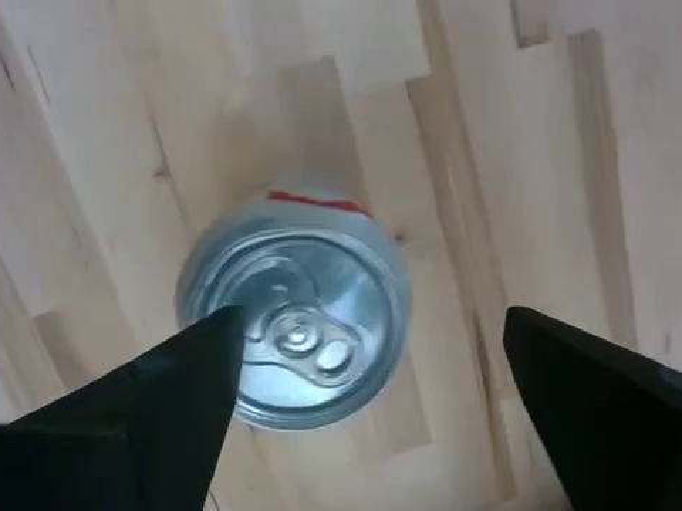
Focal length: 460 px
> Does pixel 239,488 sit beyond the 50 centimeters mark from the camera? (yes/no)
no
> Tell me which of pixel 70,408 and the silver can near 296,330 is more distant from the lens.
the silver can near 296,330
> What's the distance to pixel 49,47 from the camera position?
20.0 centimeters
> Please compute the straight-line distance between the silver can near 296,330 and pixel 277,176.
12.7 centimeters
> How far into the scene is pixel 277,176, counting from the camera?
22.4 centimeters
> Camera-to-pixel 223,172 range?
22.1 centimeters
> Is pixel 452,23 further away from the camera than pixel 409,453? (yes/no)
no
